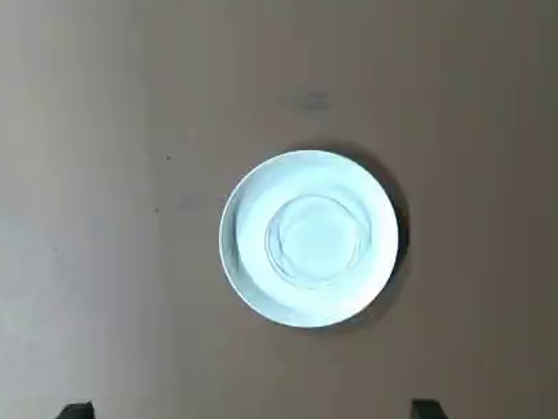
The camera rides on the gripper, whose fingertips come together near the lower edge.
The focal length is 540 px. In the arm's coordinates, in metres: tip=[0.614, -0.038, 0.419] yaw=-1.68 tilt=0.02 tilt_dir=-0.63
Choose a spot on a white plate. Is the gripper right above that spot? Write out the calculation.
White plate: at (307, 237)
Where the gripper would land: (275, 233)
Error right in the image: about 0.034 m
Error up in the image: about -0.004 m
Image right, in the arm's axes = (cos(yaw), sin(yaw)) = (cos(-1.68), sin(-1.68)) = (-0.109, -0.994)
Image up, in the arm's axes = (-sin(yaw), cos(yaw)) = (0.994, -0.109)
Move = error right * image right + error up * image up = 0.034 * (-0.109, -0.994) + (-0.004) * (0.994, -0.109) = (-0.008, -0.033) m
Goal = tip + move = (0.614, -0.038) + (-0.008, -0.033) = (0.606, -0.071) m
Distance to move = sqrt((-0.008)^2 + (-0.033)^2) = 0.034 m
Lined up (within 0.02 m)? 0.034 >= 0.02, so no
